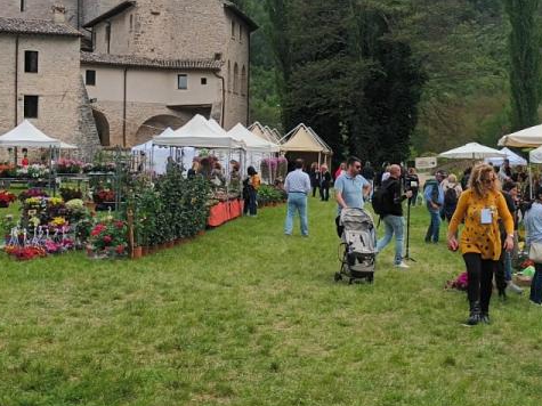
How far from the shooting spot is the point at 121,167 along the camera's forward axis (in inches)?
565

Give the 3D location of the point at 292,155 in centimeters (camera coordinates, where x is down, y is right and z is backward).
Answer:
(-248, 117, -4133)

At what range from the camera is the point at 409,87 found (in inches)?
1526

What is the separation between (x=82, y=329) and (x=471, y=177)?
3965 millimetres

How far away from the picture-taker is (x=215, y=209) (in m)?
17.7

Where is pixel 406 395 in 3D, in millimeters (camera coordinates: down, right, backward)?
(1343, 961, -5655)

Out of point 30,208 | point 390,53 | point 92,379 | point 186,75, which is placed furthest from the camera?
point 186,75

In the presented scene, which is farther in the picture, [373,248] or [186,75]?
[186,75]

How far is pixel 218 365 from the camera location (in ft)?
21.0

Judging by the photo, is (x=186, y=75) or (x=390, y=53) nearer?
(x=390, y=53)

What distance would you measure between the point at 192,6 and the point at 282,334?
43.3 m

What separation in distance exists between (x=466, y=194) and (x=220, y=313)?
9.16ft

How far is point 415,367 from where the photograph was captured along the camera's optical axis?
6.42 m

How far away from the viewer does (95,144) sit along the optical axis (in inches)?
1735

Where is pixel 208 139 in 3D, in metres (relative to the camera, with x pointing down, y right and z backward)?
(-1.52, -1.47, -19.07)

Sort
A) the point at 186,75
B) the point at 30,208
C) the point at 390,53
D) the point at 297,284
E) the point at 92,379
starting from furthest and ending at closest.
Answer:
the point at 186,75 → the point at 390,53 → the point at 30,208 → the point at 297,284 → the point at 92,379

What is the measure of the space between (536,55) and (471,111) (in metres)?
13.5

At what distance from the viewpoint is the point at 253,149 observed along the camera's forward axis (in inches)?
892

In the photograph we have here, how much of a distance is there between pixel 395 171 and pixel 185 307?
174 inches

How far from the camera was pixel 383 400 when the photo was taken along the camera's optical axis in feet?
18.2

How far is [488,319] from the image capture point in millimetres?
8232

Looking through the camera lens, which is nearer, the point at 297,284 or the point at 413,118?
the point at 297,284

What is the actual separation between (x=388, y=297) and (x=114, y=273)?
374 cm
